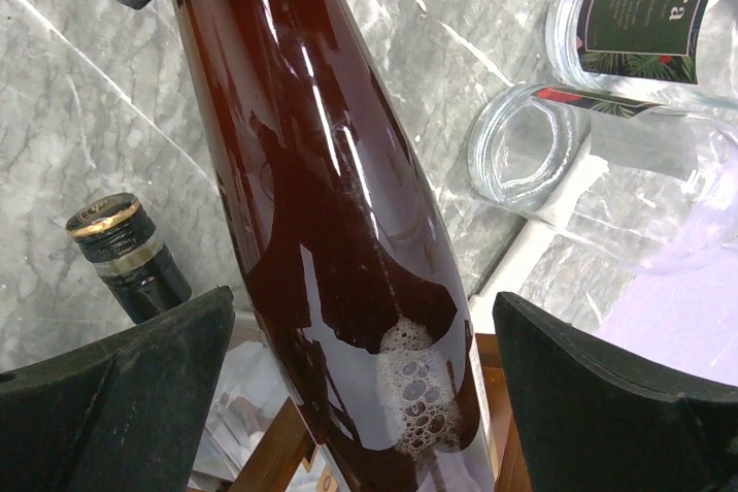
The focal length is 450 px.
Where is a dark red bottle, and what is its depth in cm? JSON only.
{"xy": [337, 229], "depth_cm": 12.4}
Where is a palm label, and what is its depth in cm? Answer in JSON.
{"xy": [637, 35], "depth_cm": 25.3}
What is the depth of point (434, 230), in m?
0.145
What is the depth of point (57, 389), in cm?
7.1
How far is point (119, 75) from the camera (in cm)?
22.6
